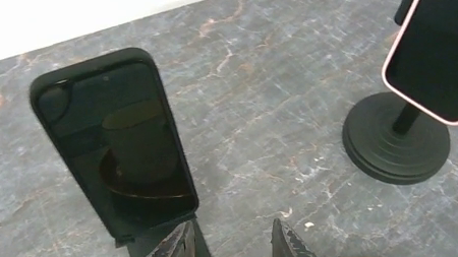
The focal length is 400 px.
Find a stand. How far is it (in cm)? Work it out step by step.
Pixel: (397, 138)
Opposite edges: (348, 114), (438, 170)
Apparent span = √((438 − 348)² + (170 − 114)²) = 106 px
Real span ≈ 10.8 cm
Depth = focal length × real span ÷ apparent span = 400 × 10.8 ÷ 106 = 40.8 cm
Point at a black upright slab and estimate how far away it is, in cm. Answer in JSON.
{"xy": [115, 140], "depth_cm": 25.8}
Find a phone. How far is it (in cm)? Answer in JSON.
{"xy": [446, 38], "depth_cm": 27.9}
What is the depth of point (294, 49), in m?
0.500
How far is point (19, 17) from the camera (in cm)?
50.2
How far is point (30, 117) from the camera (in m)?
0.457
